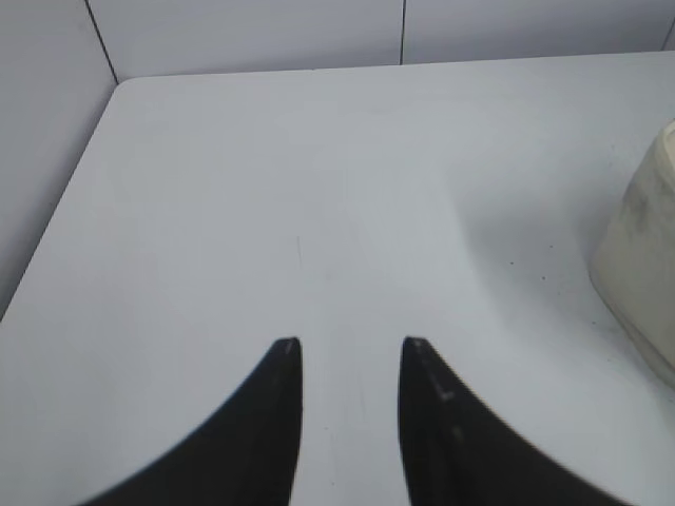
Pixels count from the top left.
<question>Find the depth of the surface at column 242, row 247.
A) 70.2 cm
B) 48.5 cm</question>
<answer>B</answer>
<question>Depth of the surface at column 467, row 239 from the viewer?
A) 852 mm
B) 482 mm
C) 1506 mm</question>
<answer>B</answer>
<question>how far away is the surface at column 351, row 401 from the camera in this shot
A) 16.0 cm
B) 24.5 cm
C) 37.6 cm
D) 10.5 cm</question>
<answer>C</answer>
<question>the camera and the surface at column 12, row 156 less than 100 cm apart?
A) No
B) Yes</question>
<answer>B</answer>
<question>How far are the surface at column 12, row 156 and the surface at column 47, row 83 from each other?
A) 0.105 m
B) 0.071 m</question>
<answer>A</answer>
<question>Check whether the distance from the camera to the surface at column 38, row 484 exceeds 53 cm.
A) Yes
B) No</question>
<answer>B</answer>
